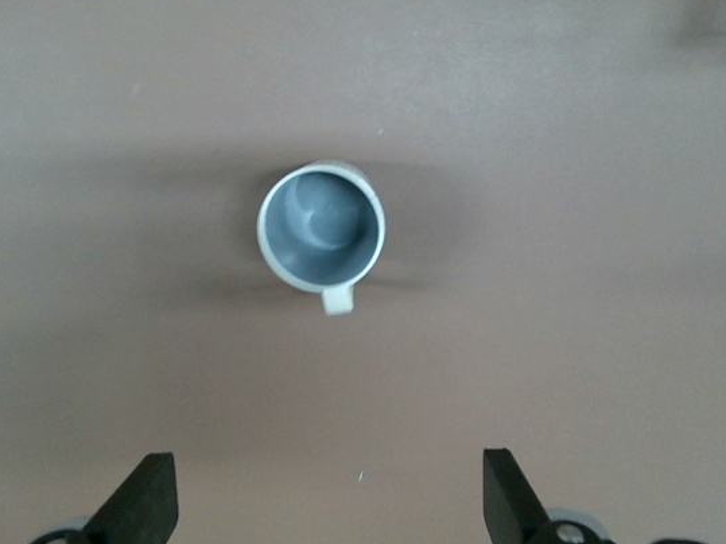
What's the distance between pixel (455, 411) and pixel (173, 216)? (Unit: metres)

Around 0.305 metres, point to point.

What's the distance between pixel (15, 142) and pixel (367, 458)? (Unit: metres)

Around 0.408 metres, point to point.

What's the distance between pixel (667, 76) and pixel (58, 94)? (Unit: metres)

Around 0.473 metres, point to point.

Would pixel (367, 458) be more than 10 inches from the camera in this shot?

yep

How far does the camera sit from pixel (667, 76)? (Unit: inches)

Pixel (667, 76) sits about 15.7 inches away.

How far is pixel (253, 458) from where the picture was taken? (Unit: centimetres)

The camera is 50.0 centimetres from pixel (253, 458).

